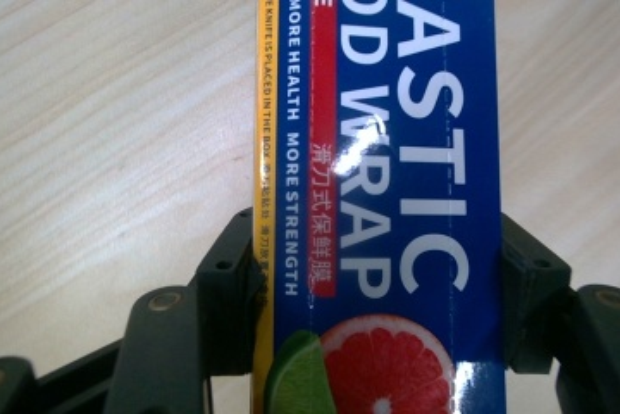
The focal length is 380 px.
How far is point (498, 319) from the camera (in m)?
0.080
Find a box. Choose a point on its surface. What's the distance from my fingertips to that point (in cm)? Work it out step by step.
Where the fingertips would meet: pixel (362, 232), depth: about 11.4 cm
Box: pixel (378, 242), depth: about 8.0 cm
Forward = object depth - fingertip depth = 8.0 - 11.4 = -3.4 cm
Right of the fingertips: about 0.0 cm
Down from the fingertips: about 0.0 cm
Total distance = sqrt(forward^2 + right^2 + down^2) = sqrt((-3.4)^2 + 0.0^2 + 0.0^2) = 3.4 cm
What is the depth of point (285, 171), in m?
0.082
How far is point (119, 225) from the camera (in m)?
0.151
